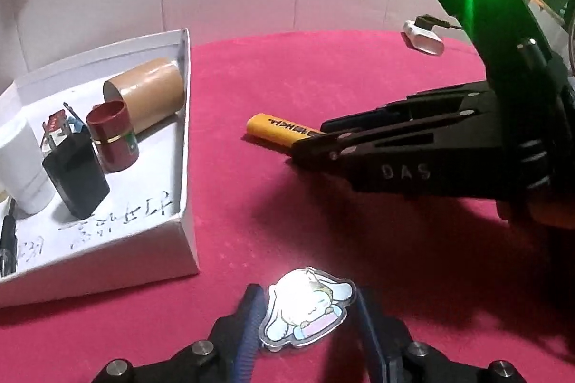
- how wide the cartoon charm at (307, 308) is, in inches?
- 1.2 inches.
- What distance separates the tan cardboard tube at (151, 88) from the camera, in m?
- 0.165 metres.
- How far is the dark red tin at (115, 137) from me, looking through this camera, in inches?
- 5.7 inches.
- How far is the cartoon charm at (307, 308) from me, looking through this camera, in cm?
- 11.2 centimetres.
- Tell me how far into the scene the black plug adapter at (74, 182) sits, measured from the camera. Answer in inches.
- 4.7 inches.
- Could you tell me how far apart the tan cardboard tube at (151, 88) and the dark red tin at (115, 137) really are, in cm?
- 4.6 centimetres.
